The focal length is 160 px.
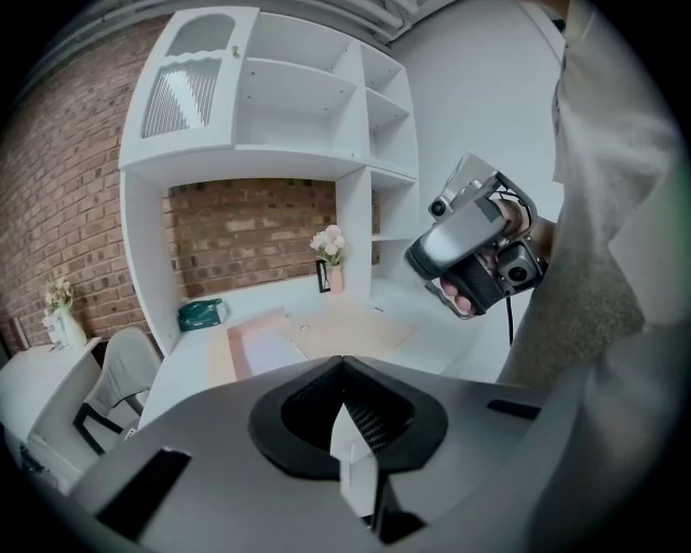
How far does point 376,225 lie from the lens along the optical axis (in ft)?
2.923

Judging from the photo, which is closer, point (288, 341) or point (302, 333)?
point (288, 341)

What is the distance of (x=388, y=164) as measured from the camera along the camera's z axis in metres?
0.521

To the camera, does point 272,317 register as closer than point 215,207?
Yes

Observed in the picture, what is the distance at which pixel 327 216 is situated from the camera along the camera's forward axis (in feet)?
2.560

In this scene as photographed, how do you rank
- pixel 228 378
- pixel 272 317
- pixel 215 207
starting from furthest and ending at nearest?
1. pixel 215 207
2. pixel 272 317
3. pixel 228 378

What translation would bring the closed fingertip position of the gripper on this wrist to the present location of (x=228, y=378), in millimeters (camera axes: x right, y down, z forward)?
(-208, 125, 113)

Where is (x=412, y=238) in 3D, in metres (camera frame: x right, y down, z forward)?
(0.322, -0.178, 0.699)

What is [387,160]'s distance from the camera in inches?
27.54

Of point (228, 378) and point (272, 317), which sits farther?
point (272, 317)

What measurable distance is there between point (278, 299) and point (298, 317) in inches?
6.98

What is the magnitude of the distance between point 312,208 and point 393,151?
19.17 inches

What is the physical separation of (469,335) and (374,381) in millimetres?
501

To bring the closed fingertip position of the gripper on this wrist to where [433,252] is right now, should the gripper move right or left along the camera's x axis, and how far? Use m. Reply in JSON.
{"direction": "right", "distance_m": 0.048}

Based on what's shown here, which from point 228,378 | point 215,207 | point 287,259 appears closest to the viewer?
point 228,378

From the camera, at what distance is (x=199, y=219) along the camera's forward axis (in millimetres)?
500

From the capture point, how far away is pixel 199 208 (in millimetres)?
489

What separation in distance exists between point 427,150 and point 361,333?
107.7 centimetres

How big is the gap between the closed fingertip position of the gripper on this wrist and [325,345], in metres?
0.324

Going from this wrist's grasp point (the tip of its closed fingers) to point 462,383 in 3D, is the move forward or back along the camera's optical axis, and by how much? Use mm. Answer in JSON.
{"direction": "back", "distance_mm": 54}

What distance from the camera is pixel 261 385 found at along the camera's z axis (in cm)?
6.2

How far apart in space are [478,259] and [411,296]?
0.604 meters

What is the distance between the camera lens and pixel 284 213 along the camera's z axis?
67.4cm

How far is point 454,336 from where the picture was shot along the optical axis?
0.400 metres

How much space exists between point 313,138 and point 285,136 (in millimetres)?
122

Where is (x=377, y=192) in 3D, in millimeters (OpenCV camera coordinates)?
(189, -458, 815)

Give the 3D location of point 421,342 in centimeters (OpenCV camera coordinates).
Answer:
(21.1, 17.6, 39.2)
